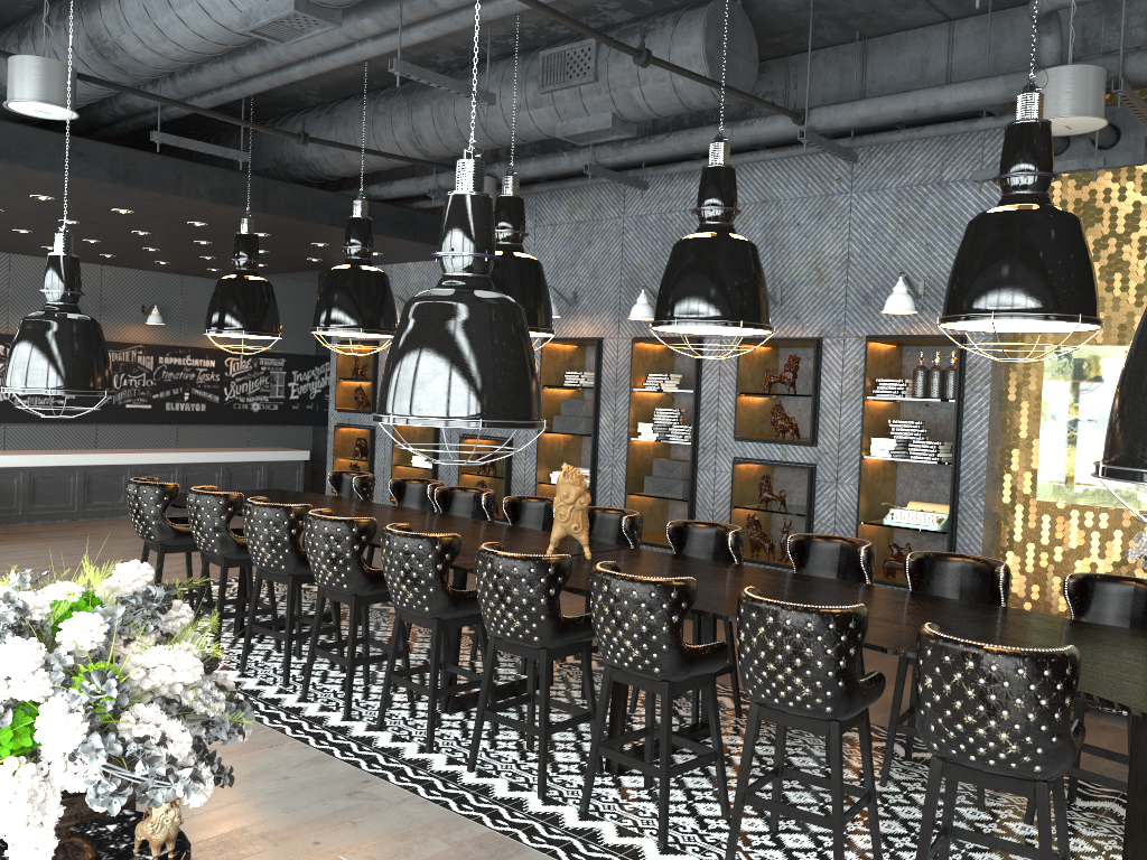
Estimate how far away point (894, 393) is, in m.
7.467
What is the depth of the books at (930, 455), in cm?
728.5
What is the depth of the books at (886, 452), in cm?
742.7
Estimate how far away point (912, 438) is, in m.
7.390
